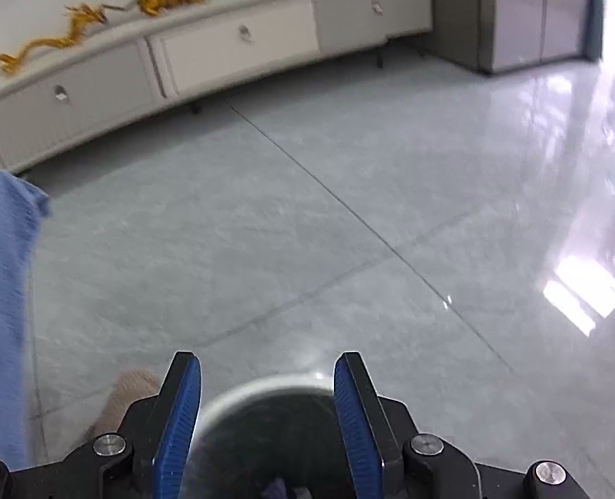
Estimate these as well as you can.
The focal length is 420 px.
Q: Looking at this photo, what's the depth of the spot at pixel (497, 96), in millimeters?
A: 1428
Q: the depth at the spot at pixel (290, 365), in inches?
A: 28.1
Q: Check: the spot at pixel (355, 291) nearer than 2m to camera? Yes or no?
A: Yes.
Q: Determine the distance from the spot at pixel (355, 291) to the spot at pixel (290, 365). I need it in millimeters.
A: 203
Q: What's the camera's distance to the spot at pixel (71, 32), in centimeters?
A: 113.5
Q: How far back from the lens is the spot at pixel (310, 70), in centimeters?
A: 169.6
